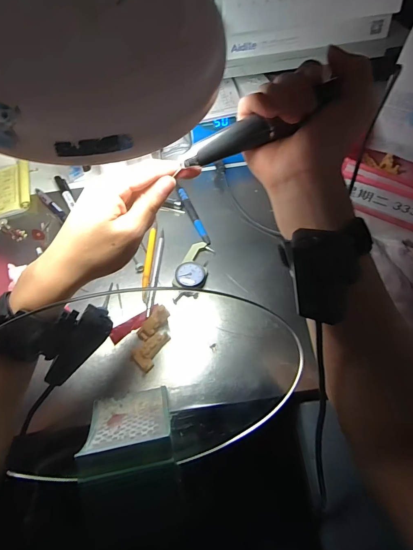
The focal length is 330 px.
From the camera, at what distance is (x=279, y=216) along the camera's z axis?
0.911 ft

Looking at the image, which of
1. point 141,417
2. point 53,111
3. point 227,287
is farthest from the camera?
point 227,287

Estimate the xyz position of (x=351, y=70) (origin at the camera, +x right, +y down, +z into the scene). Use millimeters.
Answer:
(113, -161, 253)

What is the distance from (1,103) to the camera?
0.15 m

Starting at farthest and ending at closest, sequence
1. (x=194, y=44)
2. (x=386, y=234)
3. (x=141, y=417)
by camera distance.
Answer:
(x=386, y=234) > (x=141, y=417) > (x=194, y=44)

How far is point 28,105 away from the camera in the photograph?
0.505ft

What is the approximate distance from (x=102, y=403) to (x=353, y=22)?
0.63m

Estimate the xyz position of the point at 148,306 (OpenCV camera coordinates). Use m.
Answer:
(-0.073, 0.037, 0.397)

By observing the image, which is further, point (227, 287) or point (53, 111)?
point (227, 287)

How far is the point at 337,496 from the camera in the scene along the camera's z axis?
336 mm

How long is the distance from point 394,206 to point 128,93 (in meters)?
0.40

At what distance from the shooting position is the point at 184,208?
19.34 inches

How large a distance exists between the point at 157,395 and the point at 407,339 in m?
0.23

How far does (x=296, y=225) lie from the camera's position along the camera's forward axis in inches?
10.63

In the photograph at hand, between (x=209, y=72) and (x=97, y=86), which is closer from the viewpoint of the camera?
(x=97, y=86)

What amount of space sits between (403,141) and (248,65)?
268 millimetres

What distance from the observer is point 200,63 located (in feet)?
0.69

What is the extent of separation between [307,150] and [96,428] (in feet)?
0.98

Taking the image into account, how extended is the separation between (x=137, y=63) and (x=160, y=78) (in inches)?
0.65

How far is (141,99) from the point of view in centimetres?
18.8

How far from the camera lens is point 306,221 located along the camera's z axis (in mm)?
263

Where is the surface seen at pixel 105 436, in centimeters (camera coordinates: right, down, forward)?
(-8.7, 13.6, 28.4)
